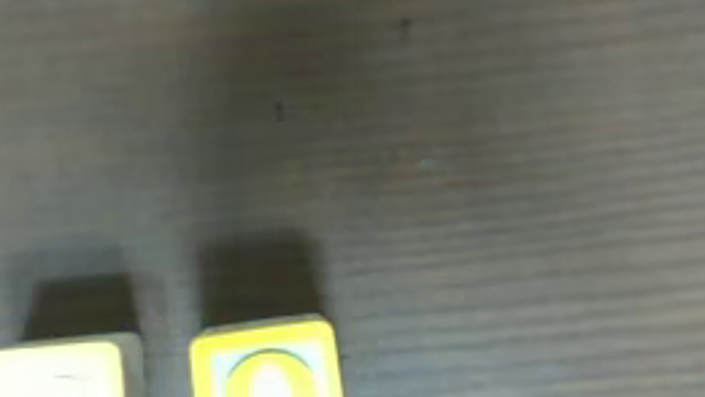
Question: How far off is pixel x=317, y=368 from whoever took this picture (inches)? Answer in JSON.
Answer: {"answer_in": 7.1}

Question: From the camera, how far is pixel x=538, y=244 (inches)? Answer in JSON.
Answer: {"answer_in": 8.6}

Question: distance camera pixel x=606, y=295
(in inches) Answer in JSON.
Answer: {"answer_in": 8.6}

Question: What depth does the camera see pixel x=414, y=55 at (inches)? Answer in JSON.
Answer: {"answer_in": 8.6}

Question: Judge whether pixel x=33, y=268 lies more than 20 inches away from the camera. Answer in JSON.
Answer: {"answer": false}

